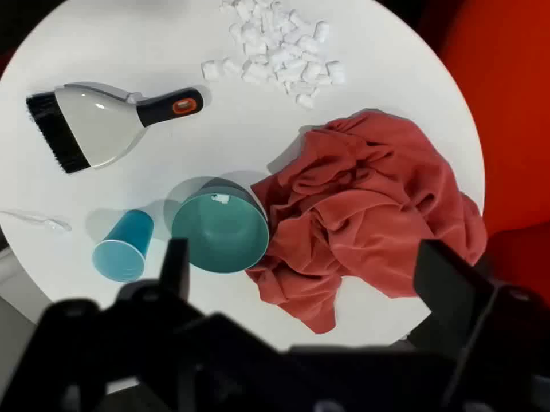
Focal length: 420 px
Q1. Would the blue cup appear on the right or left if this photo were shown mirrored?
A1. right

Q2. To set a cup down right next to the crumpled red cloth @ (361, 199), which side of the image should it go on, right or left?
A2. right

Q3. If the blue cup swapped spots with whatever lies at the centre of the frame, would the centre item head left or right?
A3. left

